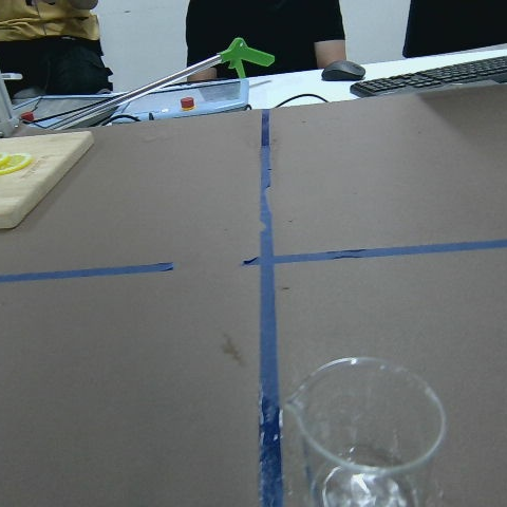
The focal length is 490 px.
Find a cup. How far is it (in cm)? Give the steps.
Pixel: (370, 421)
Edges: (298, 432), (445, 432)
Apparent span = 445 - 298 = 147 px
Physical span ≈ 6.6 cm
Depth = focal length × physical span / apparent span = 490 × 6.6 / 147 = 22.0 cm
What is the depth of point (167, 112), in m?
1.020
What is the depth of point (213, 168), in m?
0.536
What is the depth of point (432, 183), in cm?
44.3
